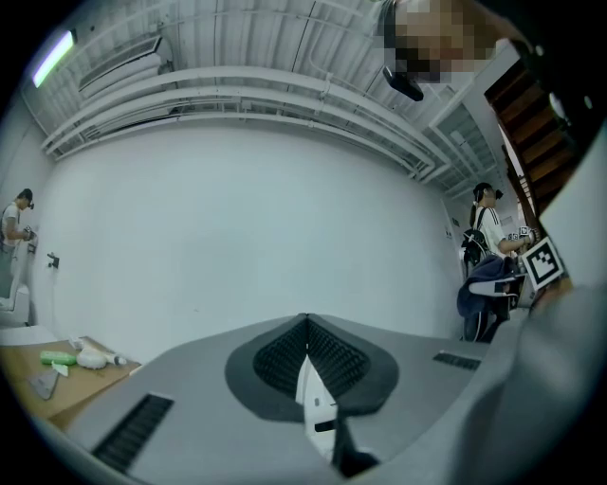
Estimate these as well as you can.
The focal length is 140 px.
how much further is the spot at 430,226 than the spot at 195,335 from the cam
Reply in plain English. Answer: Depth difference is 0.784 meters.
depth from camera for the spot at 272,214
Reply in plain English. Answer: Roughly 0.844 meters.
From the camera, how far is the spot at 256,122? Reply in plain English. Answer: Somewhere near 1.078 meters.
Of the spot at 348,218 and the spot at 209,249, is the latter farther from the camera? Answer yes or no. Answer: No
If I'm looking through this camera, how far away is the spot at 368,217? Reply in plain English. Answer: Its depth is about 1.049 meters.
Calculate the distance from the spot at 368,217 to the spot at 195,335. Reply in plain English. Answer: Somewhere around 1.333 meters.
